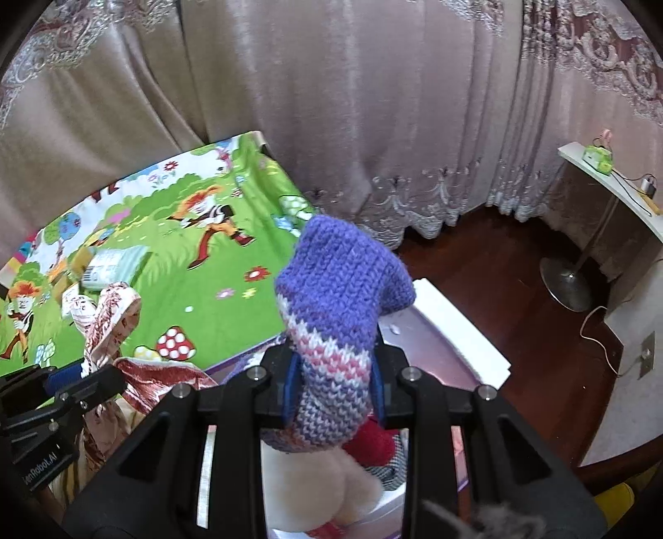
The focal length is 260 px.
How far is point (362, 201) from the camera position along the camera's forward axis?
918 millimetres

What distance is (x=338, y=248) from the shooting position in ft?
0.304

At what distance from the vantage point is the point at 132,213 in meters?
0.493

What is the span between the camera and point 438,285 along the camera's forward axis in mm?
1077

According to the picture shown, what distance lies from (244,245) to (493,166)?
1413 mm

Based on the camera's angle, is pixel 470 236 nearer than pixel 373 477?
No

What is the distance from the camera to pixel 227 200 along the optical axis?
48.6 cm

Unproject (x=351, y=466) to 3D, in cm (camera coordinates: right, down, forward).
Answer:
(1.6, 20.5, 19.1)

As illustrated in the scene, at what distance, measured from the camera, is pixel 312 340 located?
0.086m

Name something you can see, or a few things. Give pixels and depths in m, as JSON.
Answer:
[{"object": "dark wooden floor", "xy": [497, 265], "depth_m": 1.138}, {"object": "beige embroidered curtain", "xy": [372, 103], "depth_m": 0.642}]

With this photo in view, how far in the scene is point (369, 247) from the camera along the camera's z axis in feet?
0.310

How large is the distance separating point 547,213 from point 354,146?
1.382 m

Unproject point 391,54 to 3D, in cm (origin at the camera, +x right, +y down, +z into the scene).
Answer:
(15.7, -56.2, 52.6)

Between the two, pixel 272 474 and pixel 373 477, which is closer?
pixel 272 474

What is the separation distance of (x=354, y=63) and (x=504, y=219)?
139.5 cm

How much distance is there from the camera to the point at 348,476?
0.182 metres

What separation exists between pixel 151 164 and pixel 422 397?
0.805 meters

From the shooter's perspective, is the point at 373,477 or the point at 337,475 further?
the point at 373,477
